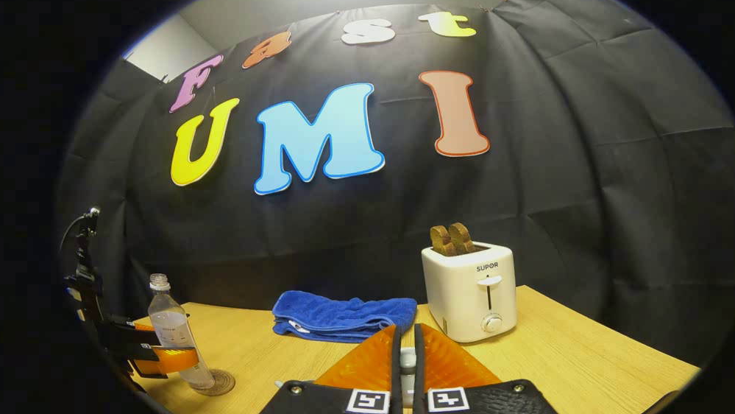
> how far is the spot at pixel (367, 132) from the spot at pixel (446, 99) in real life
Approx. 261 mm
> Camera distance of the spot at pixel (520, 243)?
Approx. 511 mm
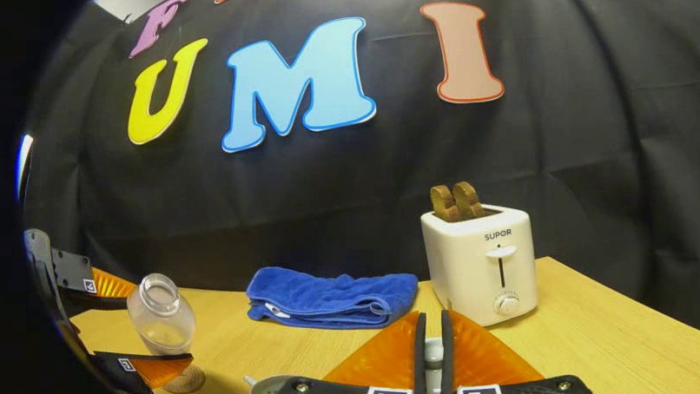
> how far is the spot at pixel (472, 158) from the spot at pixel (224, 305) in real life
Approx. 660 mm
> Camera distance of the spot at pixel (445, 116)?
Approx. 523 mm
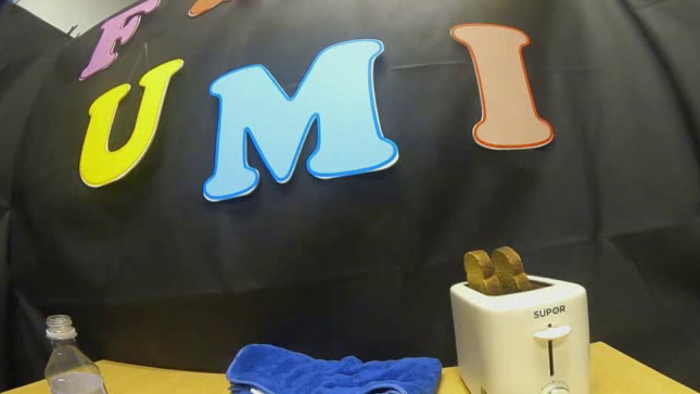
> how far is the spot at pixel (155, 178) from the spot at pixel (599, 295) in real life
Approx. 894 mm
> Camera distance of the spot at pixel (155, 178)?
Approx. 637 mm
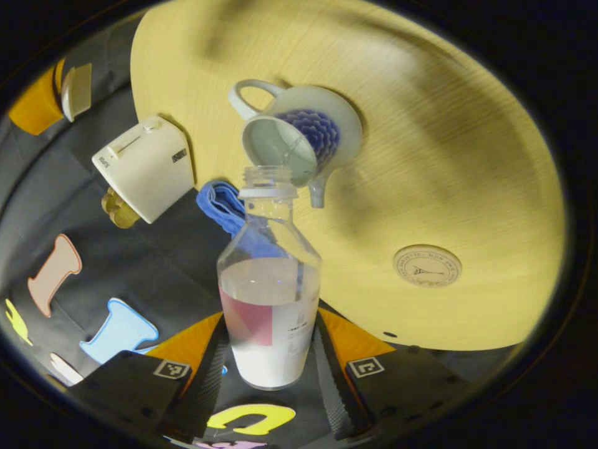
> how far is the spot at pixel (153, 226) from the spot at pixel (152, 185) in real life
Approx. 166 mm
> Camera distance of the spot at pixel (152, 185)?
Approx. 272 mm
